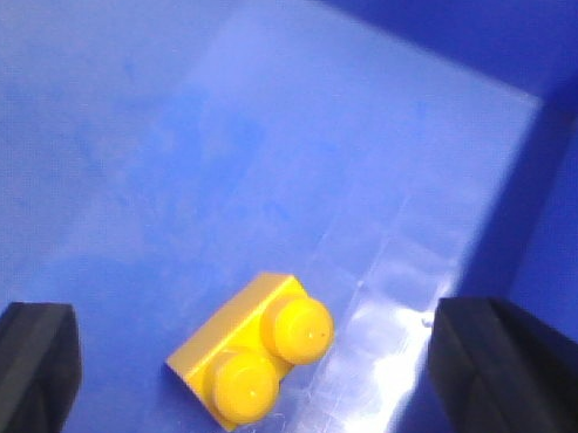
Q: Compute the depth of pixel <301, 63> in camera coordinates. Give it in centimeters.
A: 34.9 cm
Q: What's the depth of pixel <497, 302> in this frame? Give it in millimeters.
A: 107 mm
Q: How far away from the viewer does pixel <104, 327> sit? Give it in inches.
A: 11.3 in
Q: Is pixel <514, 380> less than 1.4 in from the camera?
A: No
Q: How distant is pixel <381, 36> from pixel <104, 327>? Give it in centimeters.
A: 23.6 cm
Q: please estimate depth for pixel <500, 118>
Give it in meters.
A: 0.346 m
